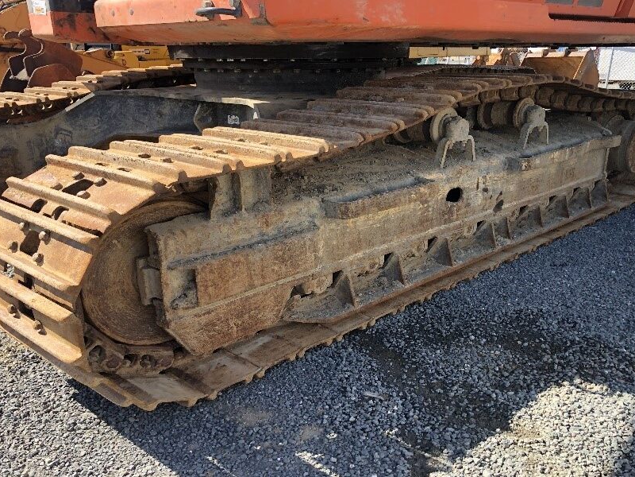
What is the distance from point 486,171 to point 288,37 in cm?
179

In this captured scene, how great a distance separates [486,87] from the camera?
4.04 metres

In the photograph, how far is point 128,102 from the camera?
198 inches

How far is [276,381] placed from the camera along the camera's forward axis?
328 cm

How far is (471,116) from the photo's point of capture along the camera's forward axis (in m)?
4.92

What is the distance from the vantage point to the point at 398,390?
3186 millimetres

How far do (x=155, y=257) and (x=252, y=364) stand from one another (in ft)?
2.56

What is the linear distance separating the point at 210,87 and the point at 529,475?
3588mm

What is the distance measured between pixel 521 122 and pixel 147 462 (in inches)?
149

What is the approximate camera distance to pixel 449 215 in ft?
14.2

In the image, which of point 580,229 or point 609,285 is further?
point 580,229

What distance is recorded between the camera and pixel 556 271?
4690mm

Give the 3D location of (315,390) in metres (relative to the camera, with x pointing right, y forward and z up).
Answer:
(-0.01, 3.20, -0.77)

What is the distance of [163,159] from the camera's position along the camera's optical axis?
2931 millimetres

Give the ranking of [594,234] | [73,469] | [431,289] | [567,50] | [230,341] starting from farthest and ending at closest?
[567,50], [594,234], [431,289], [230,341], [73,469]

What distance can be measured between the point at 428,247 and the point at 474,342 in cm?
88

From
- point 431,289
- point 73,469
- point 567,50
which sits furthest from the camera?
point 567,50

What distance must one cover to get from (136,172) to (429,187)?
6.37 feet

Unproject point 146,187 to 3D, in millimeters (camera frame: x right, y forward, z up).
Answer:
(-705, 2636, 211)

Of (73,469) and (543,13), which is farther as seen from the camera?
(543,13)

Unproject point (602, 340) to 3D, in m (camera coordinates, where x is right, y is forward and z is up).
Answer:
(1.68, 3.68, -0.60)

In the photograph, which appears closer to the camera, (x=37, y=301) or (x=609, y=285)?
(x=37, y=301)

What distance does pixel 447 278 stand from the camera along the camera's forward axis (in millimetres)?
4395
